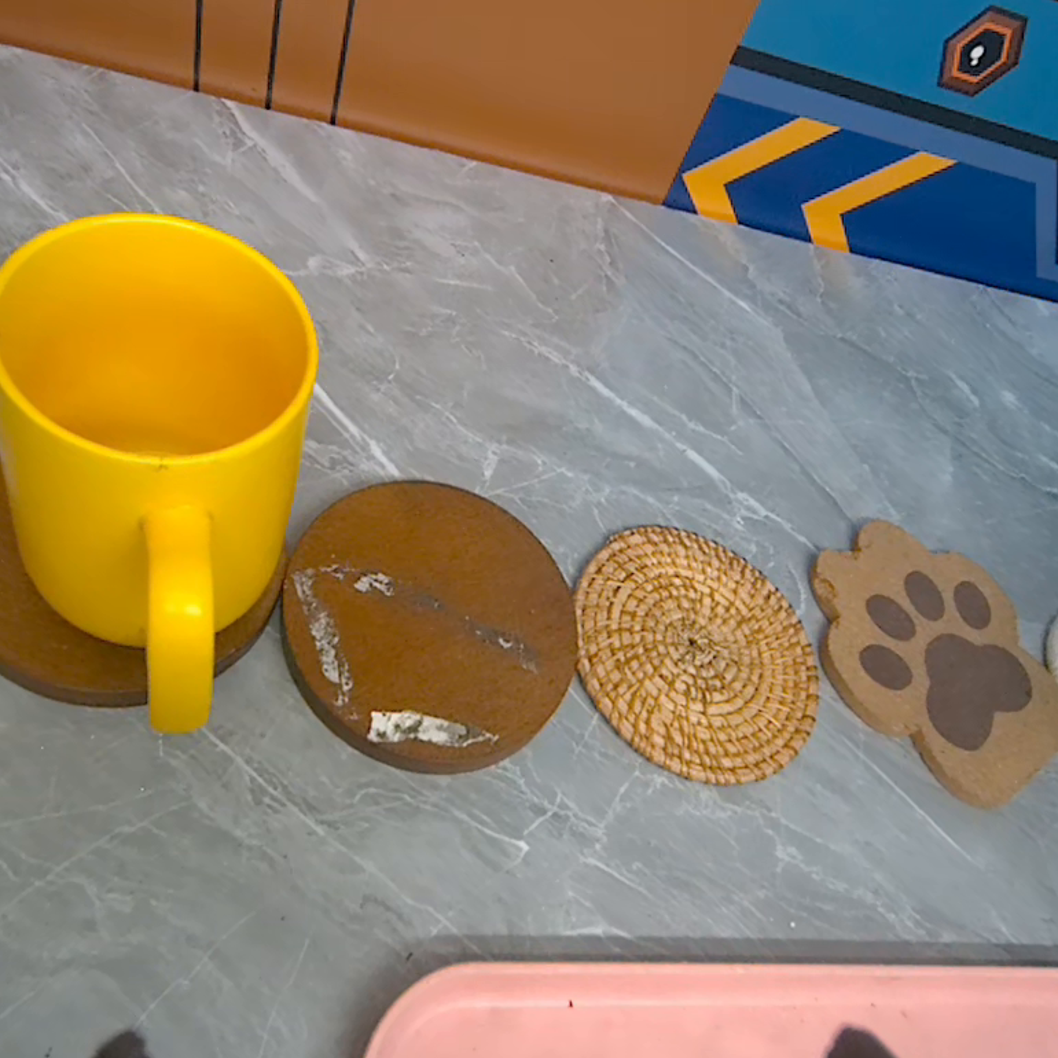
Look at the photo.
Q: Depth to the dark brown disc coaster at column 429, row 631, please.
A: 32.9 centimeters or so.
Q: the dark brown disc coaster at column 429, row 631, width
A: It measures about 10.8 centimeters.
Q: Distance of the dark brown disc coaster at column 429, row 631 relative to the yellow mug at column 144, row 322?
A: 13.2 centimeters or so.
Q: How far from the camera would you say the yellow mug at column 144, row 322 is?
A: Close to 27.5 centimeters.
